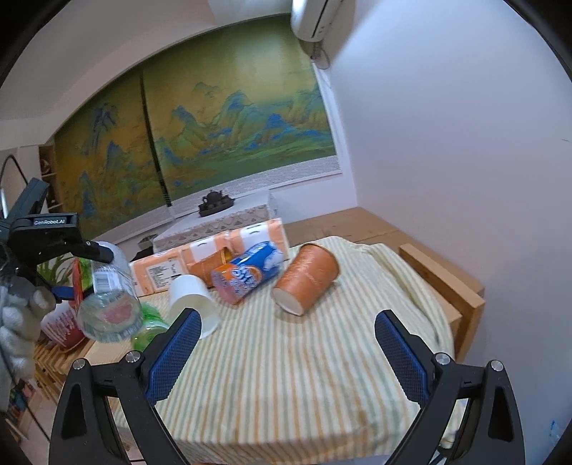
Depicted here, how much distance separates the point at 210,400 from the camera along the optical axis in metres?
0.185

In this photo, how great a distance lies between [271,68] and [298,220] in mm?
1378

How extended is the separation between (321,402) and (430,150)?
97.6 centimetres

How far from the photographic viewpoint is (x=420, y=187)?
0.890 m

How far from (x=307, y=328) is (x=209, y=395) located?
147 mm

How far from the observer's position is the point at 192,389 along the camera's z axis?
0.201 meters

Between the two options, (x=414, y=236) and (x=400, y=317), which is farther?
(x=414, y=236)

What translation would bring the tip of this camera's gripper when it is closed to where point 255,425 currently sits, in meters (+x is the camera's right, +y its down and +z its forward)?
(-0.030, 0.127, 0.024)

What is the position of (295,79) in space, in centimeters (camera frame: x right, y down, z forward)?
(7.0, -138.8, 143.7)

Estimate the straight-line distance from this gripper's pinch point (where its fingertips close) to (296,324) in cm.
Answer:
16.6

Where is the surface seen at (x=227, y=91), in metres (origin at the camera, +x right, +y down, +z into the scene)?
(-0.491, -1.284, 1.430)

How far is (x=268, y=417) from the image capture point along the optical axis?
160 millimetres

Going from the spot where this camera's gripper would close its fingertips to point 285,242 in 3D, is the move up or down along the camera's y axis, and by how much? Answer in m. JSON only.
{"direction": "up", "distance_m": 0.048}

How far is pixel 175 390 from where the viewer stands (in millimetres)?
200

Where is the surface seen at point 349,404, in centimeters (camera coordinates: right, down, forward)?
(5.5, 14.0, 15.5)

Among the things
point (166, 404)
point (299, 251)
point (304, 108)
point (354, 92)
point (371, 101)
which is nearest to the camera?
point (166, 404)

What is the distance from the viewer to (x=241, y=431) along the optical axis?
148mm

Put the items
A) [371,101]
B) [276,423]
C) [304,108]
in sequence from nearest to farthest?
[276,423] < [371,101] < [304,108]

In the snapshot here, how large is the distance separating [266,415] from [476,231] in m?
0.863

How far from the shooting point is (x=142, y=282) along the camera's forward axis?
1.488 feet

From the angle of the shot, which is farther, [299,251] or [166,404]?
[299,251]

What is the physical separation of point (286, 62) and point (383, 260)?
186.5cm

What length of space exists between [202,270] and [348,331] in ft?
0.960

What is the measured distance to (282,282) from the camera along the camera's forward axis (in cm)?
28.4

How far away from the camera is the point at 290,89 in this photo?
146.8cm

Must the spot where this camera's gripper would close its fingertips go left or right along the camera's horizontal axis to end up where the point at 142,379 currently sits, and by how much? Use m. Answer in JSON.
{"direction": "left", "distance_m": 0.053}

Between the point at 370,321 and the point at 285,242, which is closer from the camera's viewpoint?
the point at 370,321
